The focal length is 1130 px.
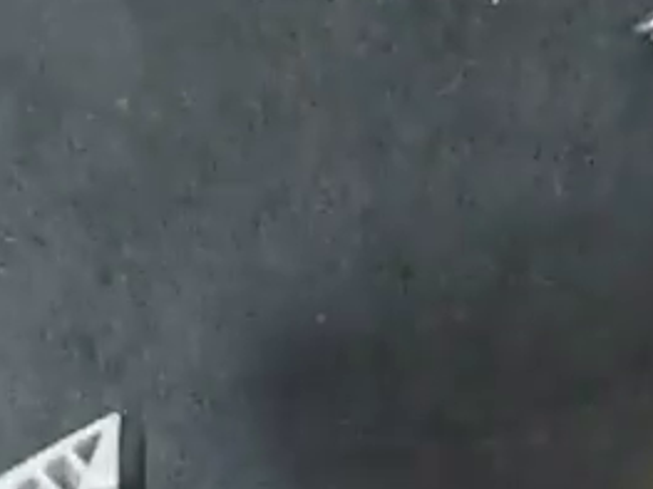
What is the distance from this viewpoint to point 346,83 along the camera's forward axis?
0.143 meters

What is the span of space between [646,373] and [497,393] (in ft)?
0.060

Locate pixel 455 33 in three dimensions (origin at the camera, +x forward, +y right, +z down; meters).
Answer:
(0.143, 0.016, -0.026)

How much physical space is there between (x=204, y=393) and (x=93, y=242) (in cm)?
2.5

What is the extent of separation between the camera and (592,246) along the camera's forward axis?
14.6cm

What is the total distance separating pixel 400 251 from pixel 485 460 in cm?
2.9

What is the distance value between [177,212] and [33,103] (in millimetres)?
23

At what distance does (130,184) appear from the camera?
14.4 cm

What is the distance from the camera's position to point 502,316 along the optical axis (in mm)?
146

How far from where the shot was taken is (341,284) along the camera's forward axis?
14.5cm

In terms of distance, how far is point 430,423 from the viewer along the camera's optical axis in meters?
0.147

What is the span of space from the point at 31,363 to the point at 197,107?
4.0cm

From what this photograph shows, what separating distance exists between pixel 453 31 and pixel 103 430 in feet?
0.215

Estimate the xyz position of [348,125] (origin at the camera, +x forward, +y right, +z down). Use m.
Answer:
(0.144, 0.003, -0.015)

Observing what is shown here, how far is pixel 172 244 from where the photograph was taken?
0.144m

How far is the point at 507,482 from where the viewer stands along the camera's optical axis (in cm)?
14.8

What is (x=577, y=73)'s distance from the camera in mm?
144

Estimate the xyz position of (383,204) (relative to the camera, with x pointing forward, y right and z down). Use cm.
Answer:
(14.5, 0.7, -0.5)
